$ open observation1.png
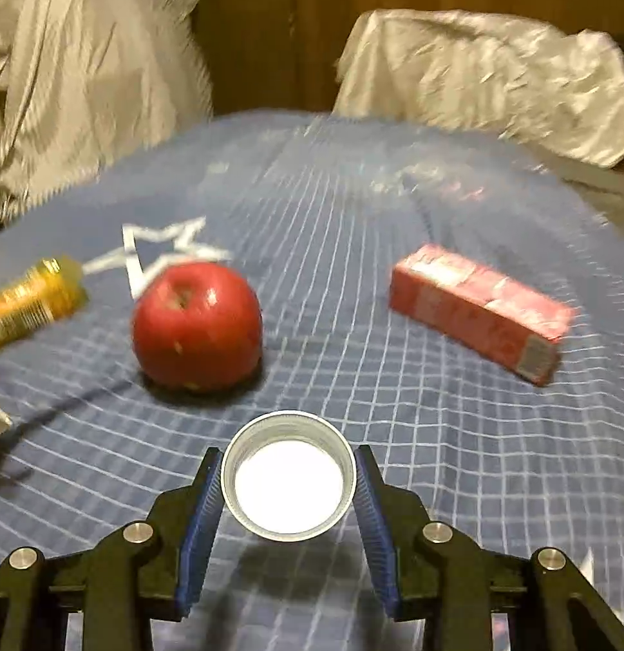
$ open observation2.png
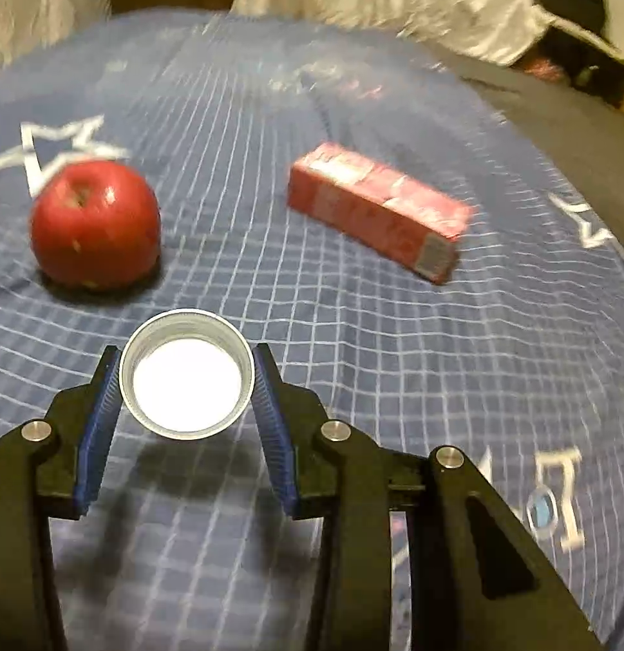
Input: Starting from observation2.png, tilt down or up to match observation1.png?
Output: Up
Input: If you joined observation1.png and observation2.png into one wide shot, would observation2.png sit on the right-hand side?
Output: Yes
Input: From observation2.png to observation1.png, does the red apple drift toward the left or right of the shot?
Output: Right
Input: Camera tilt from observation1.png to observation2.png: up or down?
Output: Down
